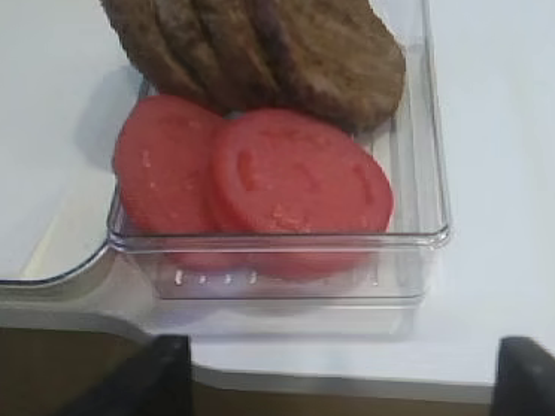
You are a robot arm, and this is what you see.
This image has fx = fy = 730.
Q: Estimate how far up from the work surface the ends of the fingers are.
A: I'd estimate 6.1 inches.
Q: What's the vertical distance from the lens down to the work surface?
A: The camera is at 10.6 inches.
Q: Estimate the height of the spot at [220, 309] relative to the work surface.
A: Its height is 0.0 inches.
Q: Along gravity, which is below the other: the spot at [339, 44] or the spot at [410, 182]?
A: It's the spot at [410, 182].
